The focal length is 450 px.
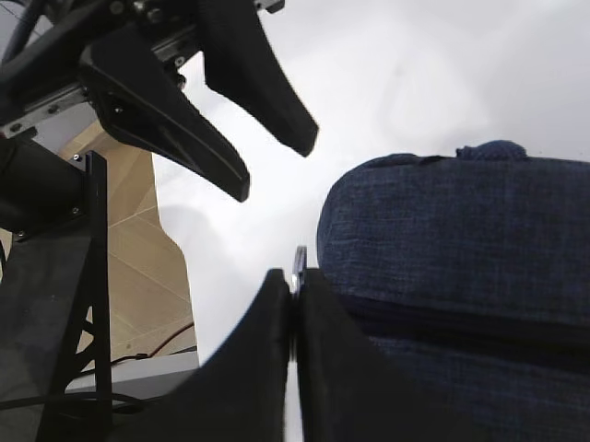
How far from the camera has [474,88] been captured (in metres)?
0.42

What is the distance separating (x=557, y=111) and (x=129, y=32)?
346mm

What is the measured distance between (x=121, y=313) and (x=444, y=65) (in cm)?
165.7

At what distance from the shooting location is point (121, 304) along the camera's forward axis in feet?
5.86

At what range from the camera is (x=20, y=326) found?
20.01 inches

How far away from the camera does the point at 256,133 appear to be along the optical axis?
0.50m

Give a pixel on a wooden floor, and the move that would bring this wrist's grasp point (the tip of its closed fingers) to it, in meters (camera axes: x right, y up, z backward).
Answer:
(138, 267), offset (-0.635, -0.229, -1.703)

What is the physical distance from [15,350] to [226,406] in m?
0.55

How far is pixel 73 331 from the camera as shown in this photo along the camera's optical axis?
1.635 feet

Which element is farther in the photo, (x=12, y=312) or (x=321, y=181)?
(x=12, y=312)

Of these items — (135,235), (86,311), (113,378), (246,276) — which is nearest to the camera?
(246,276)

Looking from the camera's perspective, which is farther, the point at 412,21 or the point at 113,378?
the point at 113,378

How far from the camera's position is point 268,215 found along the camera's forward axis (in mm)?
449

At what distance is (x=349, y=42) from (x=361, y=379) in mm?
479

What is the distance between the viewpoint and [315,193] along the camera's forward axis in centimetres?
43.7

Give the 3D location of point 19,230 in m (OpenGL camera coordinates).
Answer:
(-0.303, -0.029, -0.499)

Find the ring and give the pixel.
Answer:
(299,261)

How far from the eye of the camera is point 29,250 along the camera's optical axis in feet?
1.71

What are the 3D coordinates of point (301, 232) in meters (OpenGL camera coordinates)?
(0.004, -0.027, -0.426)
